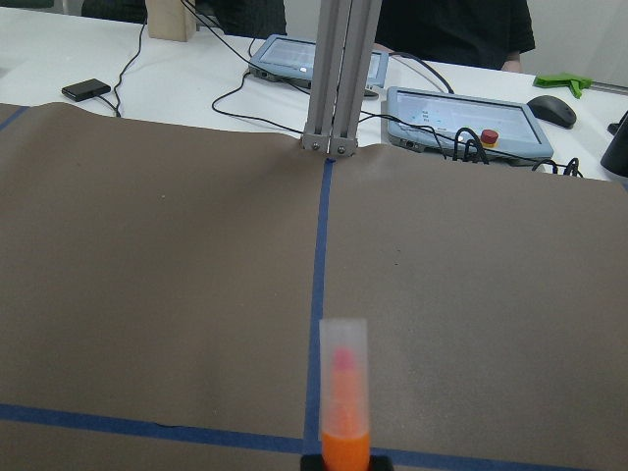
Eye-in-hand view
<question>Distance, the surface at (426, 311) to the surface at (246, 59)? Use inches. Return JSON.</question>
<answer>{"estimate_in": 34}</answer>
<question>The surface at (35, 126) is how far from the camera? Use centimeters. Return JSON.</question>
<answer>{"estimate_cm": 56}</answer>
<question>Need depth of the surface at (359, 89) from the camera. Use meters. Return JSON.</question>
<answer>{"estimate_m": 0.52}</answer>
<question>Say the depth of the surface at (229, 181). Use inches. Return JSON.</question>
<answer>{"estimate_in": 20}</answer>
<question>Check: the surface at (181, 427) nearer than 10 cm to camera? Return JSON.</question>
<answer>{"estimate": false}</answer>
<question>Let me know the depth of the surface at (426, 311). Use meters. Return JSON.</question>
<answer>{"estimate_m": 0.40}</answer>
